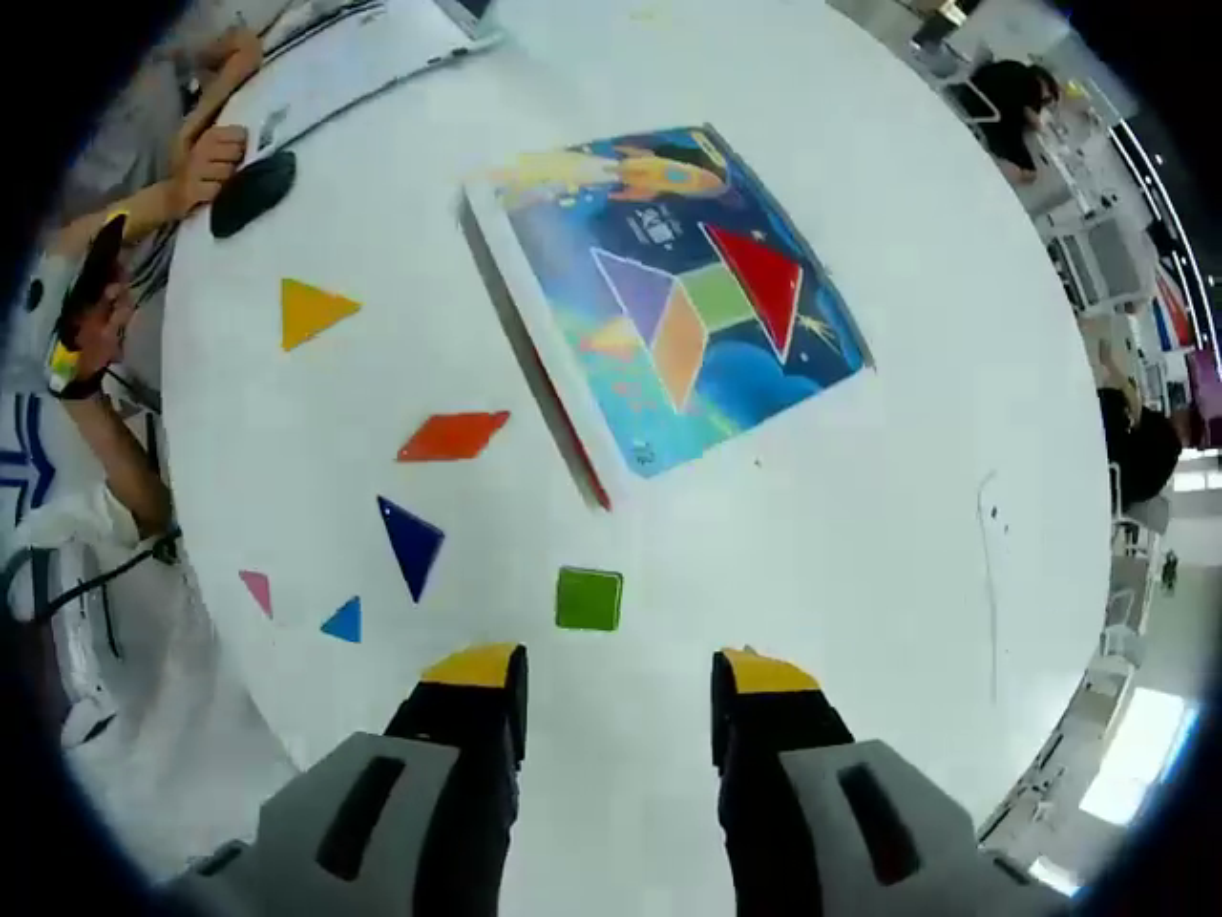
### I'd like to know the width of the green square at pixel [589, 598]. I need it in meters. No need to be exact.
0.03 meters

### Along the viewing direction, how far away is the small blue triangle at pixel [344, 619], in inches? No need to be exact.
7 inches

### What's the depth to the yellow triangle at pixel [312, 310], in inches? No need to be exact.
7 inches

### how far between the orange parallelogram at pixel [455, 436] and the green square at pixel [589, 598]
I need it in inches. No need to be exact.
4 inches

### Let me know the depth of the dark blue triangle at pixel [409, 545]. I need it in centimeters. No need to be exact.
18 centimeters

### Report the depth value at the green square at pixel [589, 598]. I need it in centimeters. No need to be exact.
19 centimeters

